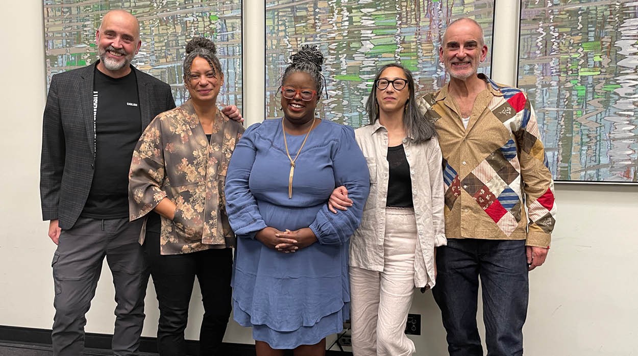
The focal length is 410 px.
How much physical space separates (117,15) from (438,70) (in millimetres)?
1620

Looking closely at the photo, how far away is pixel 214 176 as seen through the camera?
180 centimetres

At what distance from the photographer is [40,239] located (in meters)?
2.58

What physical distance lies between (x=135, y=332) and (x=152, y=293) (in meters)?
0.52

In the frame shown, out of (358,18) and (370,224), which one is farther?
(358,18)

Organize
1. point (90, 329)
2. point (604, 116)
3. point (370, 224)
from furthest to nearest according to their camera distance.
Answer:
1. point (90, 329)
2. point (604, 116)
3. point (370, 224)

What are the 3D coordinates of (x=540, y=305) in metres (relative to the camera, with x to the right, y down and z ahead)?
(1.21, 0.70, 2.22)

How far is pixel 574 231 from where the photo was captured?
2.15 meters

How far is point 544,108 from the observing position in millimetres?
2111

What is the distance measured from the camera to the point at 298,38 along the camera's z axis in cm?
229

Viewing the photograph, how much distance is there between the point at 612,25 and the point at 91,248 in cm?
276

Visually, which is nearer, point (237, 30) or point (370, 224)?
point (370, 224)

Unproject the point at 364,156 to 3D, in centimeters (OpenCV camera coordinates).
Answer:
(20, -9, 176)

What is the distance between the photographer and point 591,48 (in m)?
2.05

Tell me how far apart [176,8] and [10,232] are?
1758 millimetres

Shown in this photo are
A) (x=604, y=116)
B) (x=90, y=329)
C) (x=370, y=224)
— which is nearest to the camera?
(x=370, y=224)

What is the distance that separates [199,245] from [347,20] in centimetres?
143

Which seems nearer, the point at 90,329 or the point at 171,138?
the point at 171,138

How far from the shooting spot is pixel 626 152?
2.06 meters

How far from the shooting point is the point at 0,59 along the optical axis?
8.25 feet

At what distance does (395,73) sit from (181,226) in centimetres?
114

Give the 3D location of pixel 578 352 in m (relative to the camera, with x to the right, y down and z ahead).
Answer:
(1.41, 0.95, 2.21)

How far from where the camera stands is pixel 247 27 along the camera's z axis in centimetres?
236
